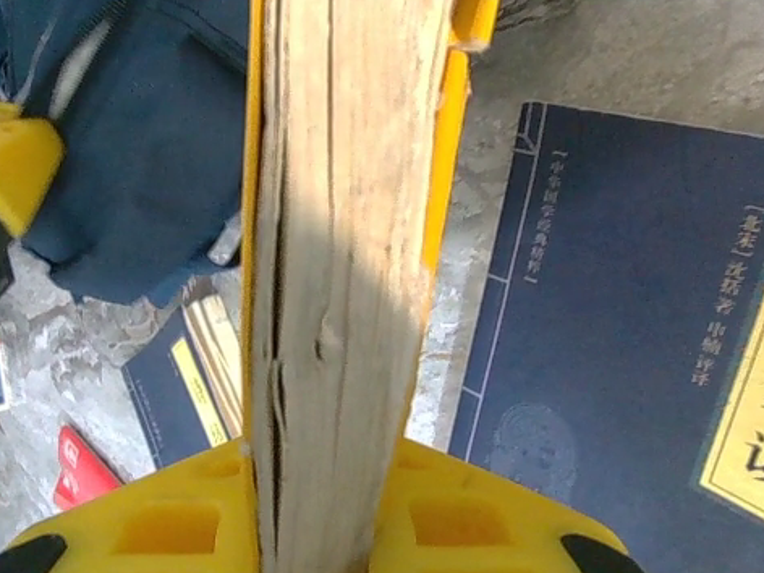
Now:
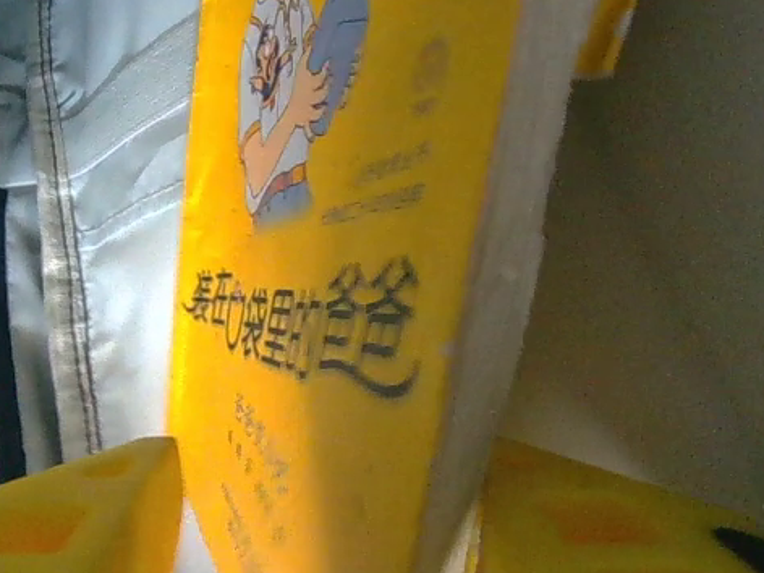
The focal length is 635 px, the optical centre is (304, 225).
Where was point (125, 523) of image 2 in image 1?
on the gripper
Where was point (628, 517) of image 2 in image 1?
on the gripper
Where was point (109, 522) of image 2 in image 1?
on the gripper
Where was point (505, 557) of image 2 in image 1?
on the gripper
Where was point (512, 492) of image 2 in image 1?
on the gripper
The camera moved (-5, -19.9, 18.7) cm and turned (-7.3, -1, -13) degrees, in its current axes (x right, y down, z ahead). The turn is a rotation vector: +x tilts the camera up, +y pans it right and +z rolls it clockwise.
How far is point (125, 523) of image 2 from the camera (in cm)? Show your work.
Match in image 1: it moves with the camera, so can't triangulate
Depth by eye ≈ 7.3 cm
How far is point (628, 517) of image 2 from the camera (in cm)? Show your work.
Match in image 1: it moves with the camera, so can't triangulate
Depth by eye ≈ 6.9 cm
